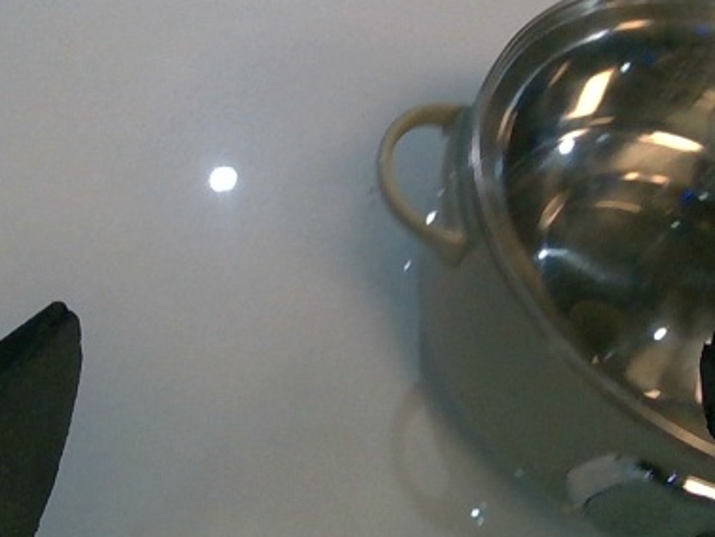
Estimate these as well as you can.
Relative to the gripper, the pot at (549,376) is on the right.
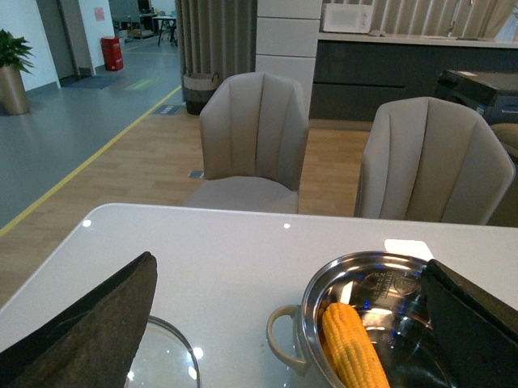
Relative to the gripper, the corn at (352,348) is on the right.
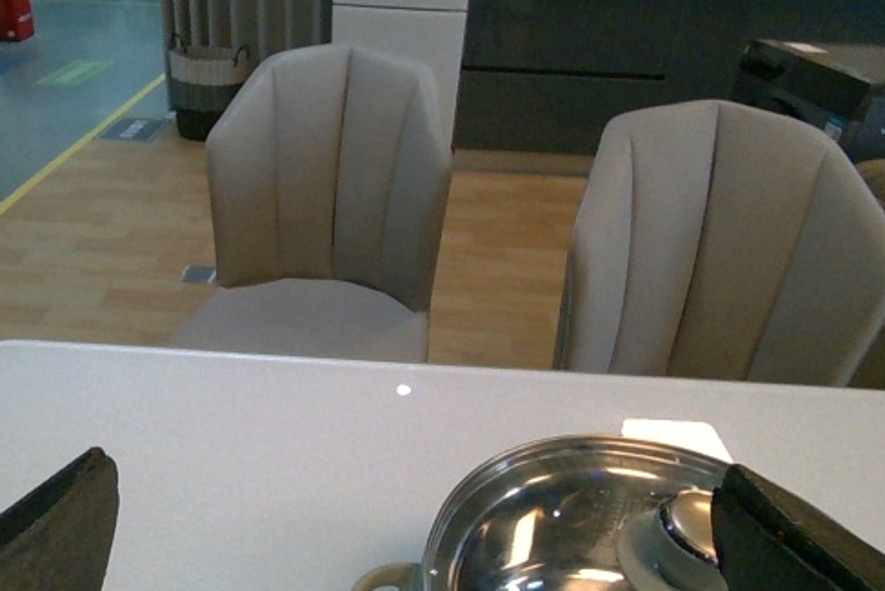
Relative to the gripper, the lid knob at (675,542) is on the right.
